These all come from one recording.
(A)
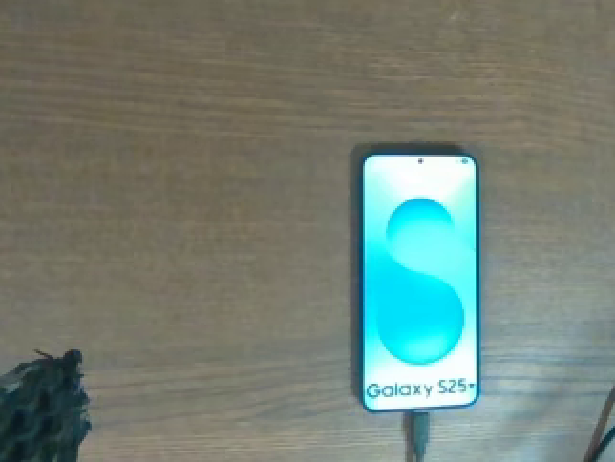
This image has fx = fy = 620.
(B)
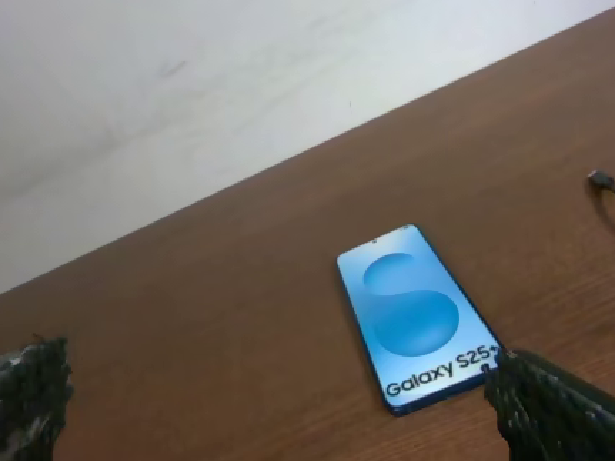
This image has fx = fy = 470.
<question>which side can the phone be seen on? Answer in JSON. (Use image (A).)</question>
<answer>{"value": "right"}</answer>
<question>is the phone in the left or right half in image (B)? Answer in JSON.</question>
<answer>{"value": "right"}</answer>
